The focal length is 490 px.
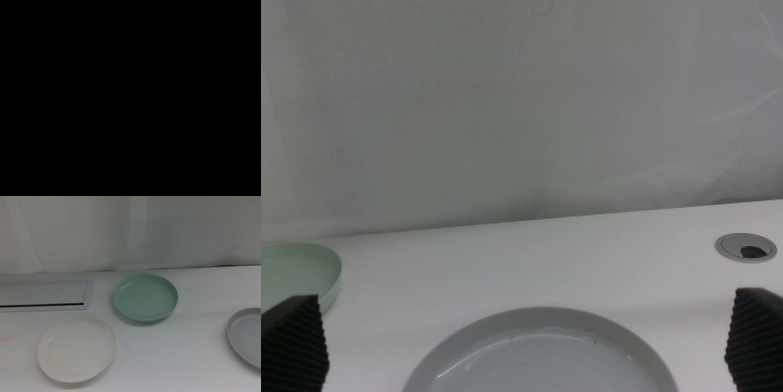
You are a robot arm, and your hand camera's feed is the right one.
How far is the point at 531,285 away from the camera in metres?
0.474

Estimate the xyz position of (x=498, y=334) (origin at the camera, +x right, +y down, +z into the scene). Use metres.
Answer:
(-0.019, 0.111, 0.392)

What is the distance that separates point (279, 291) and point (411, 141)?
21.7cm

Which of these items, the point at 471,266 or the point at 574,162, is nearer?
the point at 471,266

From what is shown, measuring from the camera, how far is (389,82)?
1.794ft

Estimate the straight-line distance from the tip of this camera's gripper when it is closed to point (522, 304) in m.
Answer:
0.334

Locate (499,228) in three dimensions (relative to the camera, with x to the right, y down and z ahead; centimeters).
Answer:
(-2.7, 3.9, 59.5)

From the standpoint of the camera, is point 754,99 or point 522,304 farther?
point 754,99

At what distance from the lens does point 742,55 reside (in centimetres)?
57.5

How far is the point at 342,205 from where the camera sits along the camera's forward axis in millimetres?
603

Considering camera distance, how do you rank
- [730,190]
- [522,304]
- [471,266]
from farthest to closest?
[730,190], [471,266], [522,304]

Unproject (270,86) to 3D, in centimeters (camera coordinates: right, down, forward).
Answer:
(-27.8, -12.1, 53.6)

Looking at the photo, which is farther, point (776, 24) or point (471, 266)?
point (776, 24)

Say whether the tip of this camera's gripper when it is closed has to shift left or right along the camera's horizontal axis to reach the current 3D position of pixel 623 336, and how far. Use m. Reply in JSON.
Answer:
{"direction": "right", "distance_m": 0.072}

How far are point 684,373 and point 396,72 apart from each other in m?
0.412

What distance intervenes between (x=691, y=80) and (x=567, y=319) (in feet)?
1.106

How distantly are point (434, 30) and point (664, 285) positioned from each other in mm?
351

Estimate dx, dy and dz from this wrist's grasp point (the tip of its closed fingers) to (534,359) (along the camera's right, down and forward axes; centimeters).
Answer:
(0.7, 9.1, 25.2)

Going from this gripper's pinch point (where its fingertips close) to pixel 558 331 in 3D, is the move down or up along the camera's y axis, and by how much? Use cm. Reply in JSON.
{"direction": "down", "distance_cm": 7.5}

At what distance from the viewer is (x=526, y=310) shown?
0.402 meters

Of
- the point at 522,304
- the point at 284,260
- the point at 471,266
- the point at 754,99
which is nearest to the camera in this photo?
the point at 522,304

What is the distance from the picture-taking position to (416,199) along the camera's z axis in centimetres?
60.7

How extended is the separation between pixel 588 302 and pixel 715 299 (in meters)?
0.108

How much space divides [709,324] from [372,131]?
406 mm

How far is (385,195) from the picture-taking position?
1.974 feet

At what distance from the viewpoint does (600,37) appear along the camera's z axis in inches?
21.53

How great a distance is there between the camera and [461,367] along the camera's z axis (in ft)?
1.210
